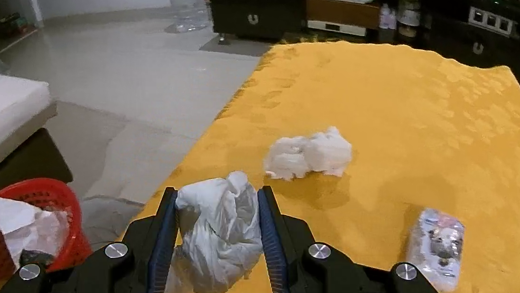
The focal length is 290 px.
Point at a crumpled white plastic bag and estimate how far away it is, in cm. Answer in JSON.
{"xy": [221, 241], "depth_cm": 9.8}
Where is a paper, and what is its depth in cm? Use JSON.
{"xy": [17, 222], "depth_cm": 27.0}
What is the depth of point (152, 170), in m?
0.901
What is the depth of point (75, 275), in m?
0.068
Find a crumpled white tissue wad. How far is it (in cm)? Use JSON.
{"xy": [309, 155], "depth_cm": 27.8}
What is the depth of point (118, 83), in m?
1.418
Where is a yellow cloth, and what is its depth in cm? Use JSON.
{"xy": [411, 122], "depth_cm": 33.9}
